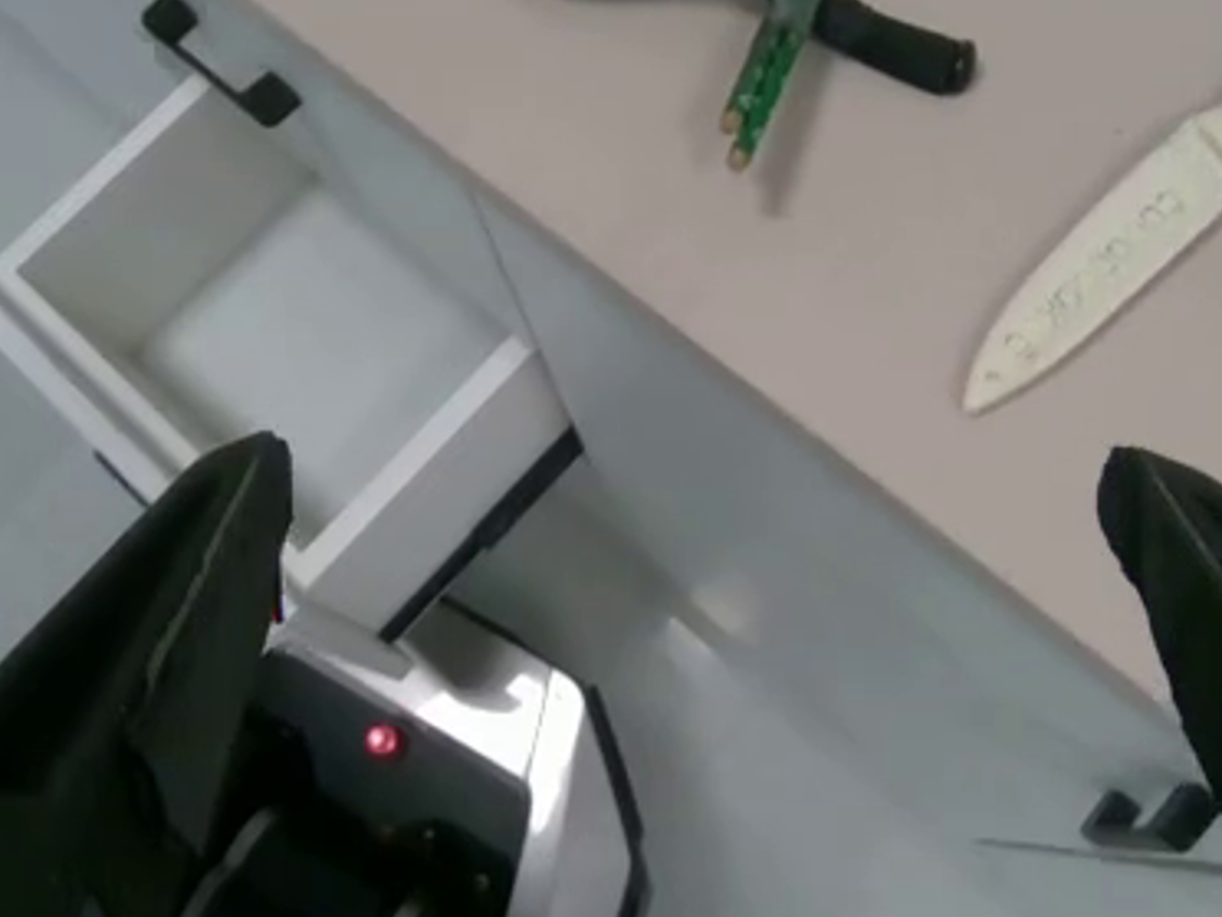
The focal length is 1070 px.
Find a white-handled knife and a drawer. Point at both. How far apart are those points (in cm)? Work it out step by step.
White-handled knife: at (1171, 195), depth ≈ 31.8 cm
Drawer: at (208, 307), depth ≈ 78.7 cm
Difference in the image plane ≈ 47.5 cm
Depth difference = 78.7 − 31.8 = 46.9 cm
Total distance = √(difference in the image plane² + depth difference²) = √(47.5² + 46.9²) = 66.8 cm
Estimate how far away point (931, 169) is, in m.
0.33
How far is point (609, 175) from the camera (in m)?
0.34
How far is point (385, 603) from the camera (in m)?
0.72
